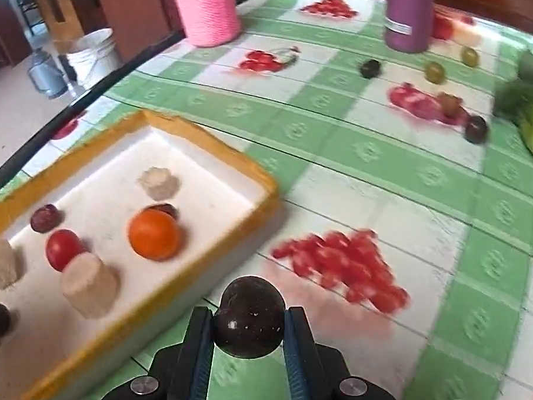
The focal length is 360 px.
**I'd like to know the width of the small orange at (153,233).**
3.8 cm

